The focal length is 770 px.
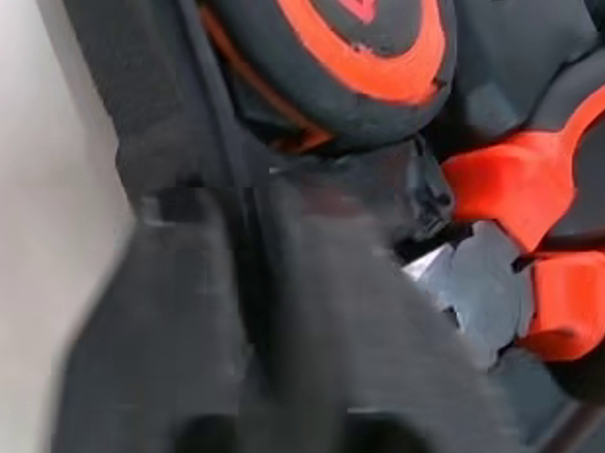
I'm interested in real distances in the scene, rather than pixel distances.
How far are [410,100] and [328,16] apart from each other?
0.78 inches

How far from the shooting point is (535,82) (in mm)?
156

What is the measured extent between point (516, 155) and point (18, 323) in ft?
0.29

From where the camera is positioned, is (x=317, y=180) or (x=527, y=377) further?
(x=527, y=377)

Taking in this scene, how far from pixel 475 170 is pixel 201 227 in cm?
6.7

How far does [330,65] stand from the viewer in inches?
4.23

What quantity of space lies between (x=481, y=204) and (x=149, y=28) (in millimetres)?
67

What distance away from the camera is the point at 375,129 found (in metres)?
0.12

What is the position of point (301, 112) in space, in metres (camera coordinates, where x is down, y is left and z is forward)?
(-0.016, 0.000, 0.106)

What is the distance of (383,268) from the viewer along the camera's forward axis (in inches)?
3.18

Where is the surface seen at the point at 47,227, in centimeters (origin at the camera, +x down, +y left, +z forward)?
(0.0, 3.7, 11.0)

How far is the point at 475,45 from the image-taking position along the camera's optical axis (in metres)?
0.15

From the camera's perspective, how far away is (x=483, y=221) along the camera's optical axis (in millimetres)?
134

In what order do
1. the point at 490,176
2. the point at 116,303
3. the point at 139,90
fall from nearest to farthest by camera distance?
the point at 116,303
the point at 139,90
the point at 490,176

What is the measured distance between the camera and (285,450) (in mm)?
75

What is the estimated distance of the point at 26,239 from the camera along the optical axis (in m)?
0.11

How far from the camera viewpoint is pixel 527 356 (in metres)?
0.14

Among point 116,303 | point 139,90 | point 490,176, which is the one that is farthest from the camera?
point 490,176

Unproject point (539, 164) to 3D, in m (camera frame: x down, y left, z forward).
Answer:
(-0.011, -0.041, 0.144)

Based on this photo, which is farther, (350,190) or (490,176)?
(490,176)

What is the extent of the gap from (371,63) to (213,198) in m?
0.04

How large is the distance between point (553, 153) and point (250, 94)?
0.07 m

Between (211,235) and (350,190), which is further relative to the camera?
(350,190)
